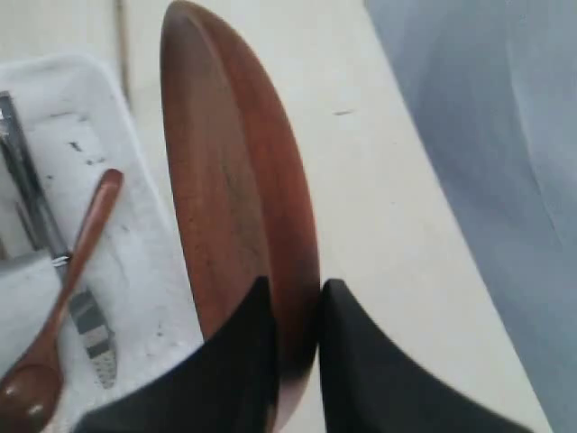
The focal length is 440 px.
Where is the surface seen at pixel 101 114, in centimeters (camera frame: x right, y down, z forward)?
(-13.7, -6.2, 32.9)

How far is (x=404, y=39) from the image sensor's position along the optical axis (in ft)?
1.587

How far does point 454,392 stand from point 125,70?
13.11 inches

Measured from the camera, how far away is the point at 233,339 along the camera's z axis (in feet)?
0.272

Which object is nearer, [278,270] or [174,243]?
[278,270]

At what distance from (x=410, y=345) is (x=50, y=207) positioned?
0.338m

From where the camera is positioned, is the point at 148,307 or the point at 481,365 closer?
the point at 148,307

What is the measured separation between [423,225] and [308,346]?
14.60 inches

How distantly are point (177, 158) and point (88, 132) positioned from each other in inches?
5.29

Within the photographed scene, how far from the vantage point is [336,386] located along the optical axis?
0.086m

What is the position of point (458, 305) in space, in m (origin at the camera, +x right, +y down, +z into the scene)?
(0.177, 0.110, 0.464)

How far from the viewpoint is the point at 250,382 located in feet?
0.228

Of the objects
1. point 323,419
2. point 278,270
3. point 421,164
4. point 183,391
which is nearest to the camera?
point 183,391

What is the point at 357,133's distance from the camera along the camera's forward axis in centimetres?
42.5

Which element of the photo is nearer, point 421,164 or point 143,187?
point 143,187

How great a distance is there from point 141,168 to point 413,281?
0.278 m

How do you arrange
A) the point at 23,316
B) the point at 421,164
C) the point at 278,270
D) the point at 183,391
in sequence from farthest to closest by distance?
1. the point at 421,164
2. the point at 23,316
3. the point at 278,270
4. the point at 183,391

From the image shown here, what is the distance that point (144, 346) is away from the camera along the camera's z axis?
328 mm

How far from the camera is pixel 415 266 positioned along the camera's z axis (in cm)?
44.4

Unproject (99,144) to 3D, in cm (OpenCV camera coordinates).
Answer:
(-13.7, -4.0, 32.6)

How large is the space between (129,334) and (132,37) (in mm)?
222

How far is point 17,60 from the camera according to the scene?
1.011ft

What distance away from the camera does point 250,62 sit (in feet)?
0.359
